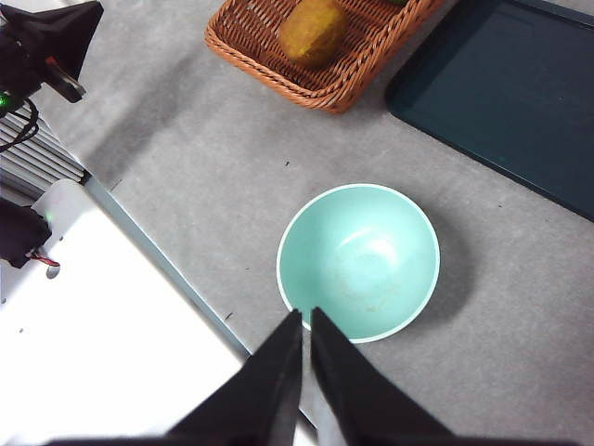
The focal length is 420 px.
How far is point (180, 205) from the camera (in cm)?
44.1
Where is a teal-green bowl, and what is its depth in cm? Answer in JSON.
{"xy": [357, 257], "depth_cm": 35.3}
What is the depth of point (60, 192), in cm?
50.4
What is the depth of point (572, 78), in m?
0.350
